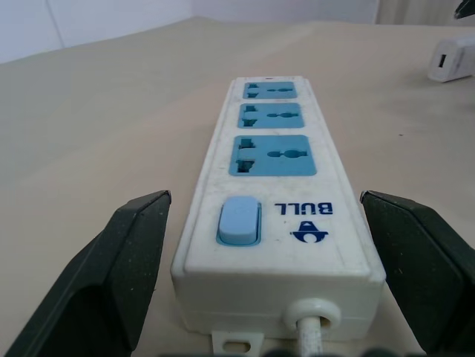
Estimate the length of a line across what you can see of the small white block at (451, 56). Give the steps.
Real size ≈ 3.6 cm
Opposite edges: (451, 39), (451, 80)
Size in pixels = 80 - 39 = 41 px
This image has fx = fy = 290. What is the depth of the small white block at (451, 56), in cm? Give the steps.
Distance = focal length * real size / size in pixels = 290 * 3.6 / 41 = 25.5 cm
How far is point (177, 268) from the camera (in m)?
0.08
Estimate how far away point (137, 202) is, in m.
0.09
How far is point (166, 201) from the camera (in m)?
0.11
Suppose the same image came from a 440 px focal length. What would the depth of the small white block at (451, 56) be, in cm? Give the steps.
Distance = focal length * real size / size in pixels = 440 * 3.6 / 41 = 38.6 cm
